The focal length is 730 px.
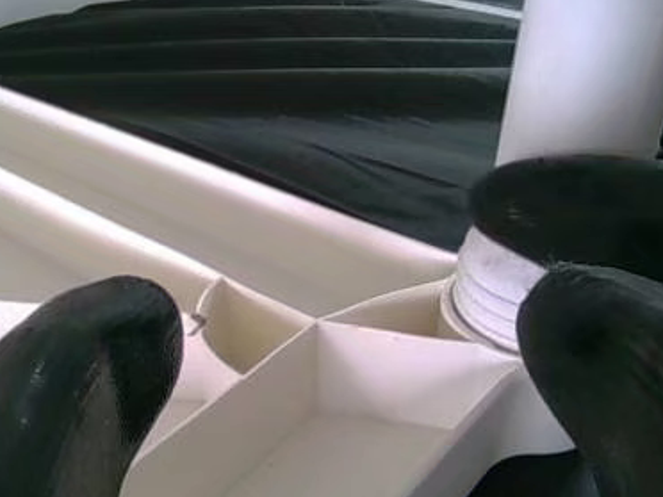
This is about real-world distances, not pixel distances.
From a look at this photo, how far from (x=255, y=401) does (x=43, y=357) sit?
0.11m

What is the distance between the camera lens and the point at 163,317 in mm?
92

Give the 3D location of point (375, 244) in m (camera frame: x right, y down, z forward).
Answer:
(0.014, -0.001, 0.227)

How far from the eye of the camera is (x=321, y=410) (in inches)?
7.80

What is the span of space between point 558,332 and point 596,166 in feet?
0.27

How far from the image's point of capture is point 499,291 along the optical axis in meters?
0.18

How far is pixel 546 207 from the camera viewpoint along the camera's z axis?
16.6 centimetres

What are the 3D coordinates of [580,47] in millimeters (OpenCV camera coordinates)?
(55, -45, 162)

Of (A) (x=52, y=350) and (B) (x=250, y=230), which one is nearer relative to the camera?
(A) (x=52, y=350)

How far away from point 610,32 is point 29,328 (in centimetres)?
13.7

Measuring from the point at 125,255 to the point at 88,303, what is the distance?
0.15m

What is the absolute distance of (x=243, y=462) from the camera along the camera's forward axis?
17.9 cm

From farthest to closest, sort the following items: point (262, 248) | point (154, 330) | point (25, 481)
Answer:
point (262, 248), point (154, 330), point (25, 481)

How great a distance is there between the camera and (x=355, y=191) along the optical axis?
0.32 meters

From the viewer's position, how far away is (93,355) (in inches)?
2.87

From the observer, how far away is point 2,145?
322 mm

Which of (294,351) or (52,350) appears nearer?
(52,350)

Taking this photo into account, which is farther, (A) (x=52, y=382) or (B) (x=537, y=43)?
(B) (x=537, y=43)

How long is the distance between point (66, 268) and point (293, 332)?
0.306 feet

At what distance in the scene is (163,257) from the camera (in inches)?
8.62

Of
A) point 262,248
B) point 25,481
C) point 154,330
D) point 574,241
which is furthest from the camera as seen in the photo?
point 262,248

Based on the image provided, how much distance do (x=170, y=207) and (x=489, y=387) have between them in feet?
0.47

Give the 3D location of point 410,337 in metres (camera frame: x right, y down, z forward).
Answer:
(0.021, 0.023, 0.187)
